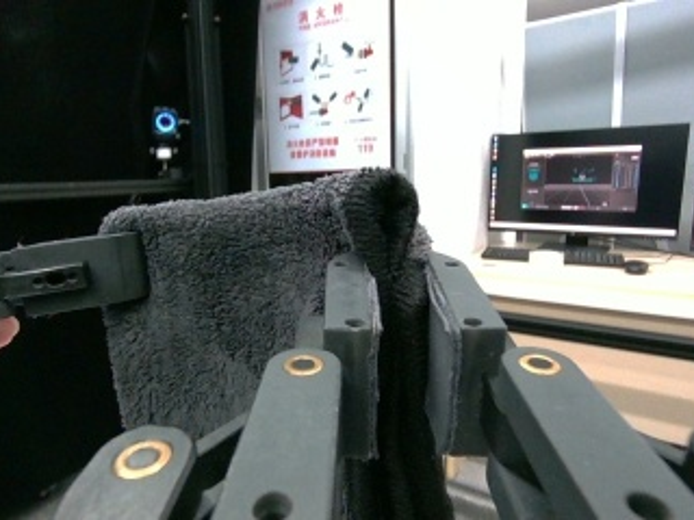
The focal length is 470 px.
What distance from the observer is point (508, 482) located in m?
0.07

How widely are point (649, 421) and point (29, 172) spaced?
69.14 inches

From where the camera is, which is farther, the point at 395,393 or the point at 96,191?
the point at 96,191

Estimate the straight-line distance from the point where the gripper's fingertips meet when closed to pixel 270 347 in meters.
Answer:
0.05

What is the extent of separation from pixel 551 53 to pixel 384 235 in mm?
2004

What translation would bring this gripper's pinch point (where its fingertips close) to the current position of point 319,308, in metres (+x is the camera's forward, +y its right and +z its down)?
(0.012, -0.017, 0.006)

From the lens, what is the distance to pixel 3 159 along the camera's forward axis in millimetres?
1151

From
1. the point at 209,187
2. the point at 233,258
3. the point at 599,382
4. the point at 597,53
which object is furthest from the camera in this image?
the point at 597,53

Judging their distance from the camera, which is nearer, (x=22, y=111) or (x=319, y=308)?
(x=319, y=308)

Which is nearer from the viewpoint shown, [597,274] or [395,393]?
[395,393]

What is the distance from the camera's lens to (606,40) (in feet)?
5.46

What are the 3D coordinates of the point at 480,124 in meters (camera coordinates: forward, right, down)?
(1.709, 0.486, -0.493)

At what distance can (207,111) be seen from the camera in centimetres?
146.4

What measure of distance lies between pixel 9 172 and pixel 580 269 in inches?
62.09

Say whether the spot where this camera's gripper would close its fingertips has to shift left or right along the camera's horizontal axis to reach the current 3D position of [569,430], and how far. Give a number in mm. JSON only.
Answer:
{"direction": "right", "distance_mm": 17}

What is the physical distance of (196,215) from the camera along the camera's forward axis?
16.6 centimetres

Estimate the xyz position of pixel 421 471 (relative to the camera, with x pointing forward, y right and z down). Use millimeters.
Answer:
(90, 14, 40)

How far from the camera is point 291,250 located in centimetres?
13.6

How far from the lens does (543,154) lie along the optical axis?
165.5 cm

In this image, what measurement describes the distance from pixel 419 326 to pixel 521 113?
6.541 feet

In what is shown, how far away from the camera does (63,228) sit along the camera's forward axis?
1.31m

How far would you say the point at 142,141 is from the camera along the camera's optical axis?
4.733 feet

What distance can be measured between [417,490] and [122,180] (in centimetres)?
147.9

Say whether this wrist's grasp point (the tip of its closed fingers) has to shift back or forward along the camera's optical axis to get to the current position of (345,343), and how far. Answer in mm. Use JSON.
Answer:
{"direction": "back", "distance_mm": 35}

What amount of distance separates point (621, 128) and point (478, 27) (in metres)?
0.60

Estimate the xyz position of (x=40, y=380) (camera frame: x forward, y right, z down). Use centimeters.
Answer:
(136.0, -88.7, 34.8)

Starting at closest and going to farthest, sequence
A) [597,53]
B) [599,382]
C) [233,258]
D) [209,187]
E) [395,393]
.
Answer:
1. [395,393]
2. [233,258]
3. [599,382]
4. [209,187]
5. [597,53]
